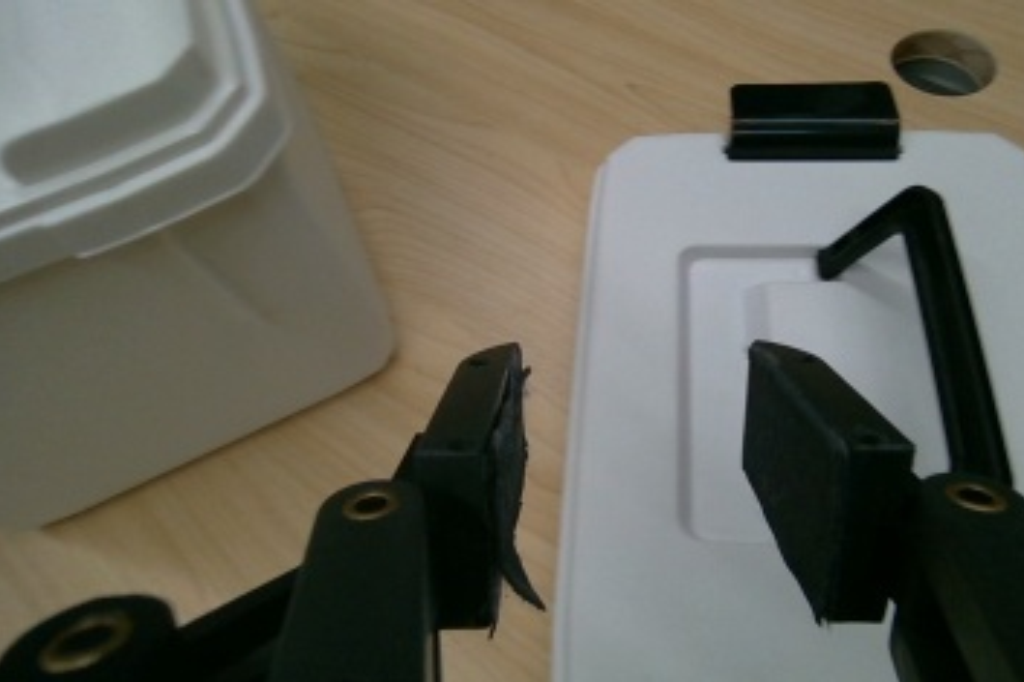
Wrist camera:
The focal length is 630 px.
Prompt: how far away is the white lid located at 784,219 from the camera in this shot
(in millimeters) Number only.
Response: 246

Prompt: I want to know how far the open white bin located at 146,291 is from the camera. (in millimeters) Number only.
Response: 167

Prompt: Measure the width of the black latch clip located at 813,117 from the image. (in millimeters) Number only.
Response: 30

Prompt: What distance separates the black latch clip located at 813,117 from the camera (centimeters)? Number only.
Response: 25.1

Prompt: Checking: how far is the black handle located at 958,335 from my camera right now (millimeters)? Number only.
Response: 146

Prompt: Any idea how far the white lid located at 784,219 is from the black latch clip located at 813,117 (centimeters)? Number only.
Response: 4.4

